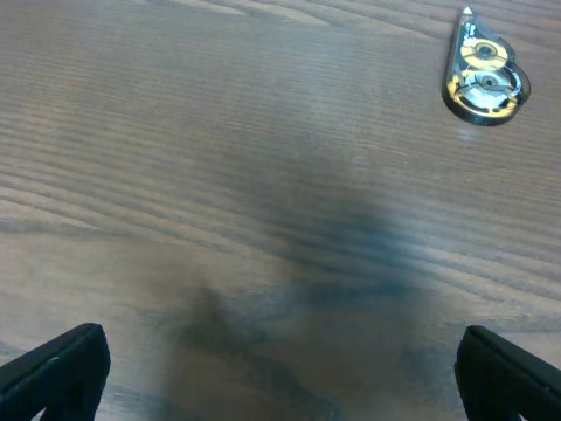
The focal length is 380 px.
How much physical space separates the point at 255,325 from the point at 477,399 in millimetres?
104

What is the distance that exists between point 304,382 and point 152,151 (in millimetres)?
147

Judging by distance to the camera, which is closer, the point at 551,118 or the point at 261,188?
the point at 261,188

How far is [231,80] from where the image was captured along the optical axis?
243 mm

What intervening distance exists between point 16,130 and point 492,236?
27.5 cm

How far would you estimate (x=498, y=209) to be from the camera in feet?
0.656

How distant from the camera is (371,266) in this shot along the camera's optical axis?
0.186 m

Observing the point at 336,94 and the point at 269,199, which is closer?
the point at 269,199

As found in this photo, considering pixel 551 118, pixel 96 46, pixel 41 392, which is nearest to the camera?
pixel 41 392

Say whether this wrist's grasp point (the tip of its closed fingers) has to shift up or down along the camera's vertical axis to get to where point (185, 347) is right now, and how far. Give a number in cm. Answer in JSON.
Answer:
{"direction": "down", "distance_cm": 2.7}

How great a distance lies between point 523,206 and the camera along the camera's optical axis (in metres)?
0.201

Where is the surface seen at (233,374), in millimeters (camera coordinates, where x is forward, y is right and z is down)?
(163, -21, 71)

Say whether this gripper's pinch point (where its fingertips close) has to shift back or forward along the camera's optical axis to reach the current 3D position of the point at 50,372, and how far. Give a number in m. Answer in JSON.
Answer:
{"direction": "back", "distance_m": 0.021}

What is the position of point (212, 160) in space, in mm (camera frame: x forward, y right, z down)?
(215, -39, -28)

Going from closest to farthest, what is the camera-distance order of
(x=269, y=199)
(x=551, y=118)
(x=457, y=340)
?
1. (x=457, y=340)
2. (x=269, y=199)
3. (x=551, y=118)

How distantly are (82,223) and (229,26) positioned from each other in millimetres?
169

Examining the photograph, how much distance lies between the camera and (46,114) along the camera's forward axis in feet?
0.758

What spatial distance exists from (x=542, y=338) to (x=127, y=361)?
0.186 metres

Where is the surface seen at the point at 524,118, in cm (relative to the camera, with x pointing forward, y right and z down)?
(22.9, 14.8, -5.6)

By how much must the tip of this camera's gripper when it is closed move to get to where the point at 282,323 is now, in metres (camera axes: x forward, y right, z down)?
(0.078, 0.002, 0.018)

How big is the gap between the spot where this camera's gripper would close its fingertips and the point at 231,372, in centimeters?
8.0

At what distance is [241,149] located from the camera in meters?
0.218

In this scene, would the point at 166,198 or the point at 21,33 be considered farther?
the point at 21,33

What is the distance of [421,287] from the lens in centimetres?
18.1

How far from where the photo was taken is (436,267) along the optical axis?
18.6cm

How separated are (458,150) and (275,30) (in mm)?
148

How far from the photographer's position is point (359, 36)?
0.861 feet
